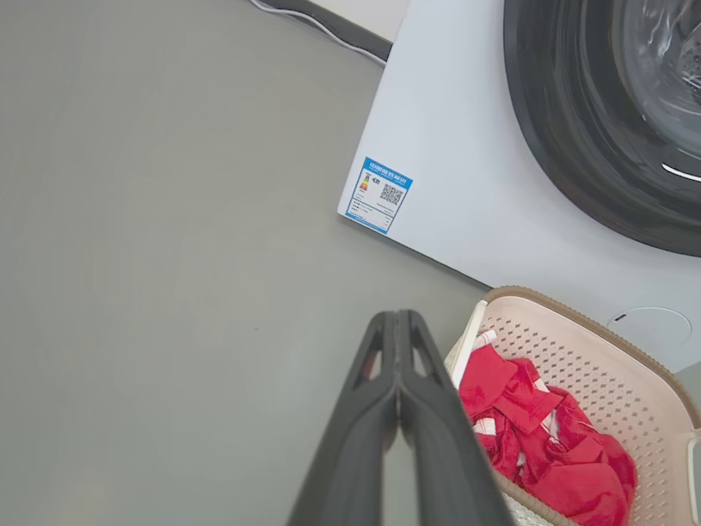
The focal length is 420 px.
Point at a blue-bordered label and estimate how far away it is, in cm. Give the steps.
Position in the image: (381, 189)
Edges: (355, 186), (399, 207)
Apparent size = sqrt((399 - 355)^2 + (207 - 186)^2) = 49 px
Actual size: about 6.9 cm
Distance = focal length * actual size / apparent size = 420 * 6.9 / 49 = 59.1 cm
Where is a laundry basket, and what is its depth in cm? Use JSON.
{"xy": [633, 399], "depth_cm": 51.0}
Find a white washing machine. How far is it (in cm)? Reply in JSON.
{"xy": [660, 138], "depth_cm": 43.0}
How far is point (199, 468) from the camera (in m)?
0.395
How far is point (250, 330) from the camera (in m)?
0.484
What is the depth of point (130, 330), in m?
0.429
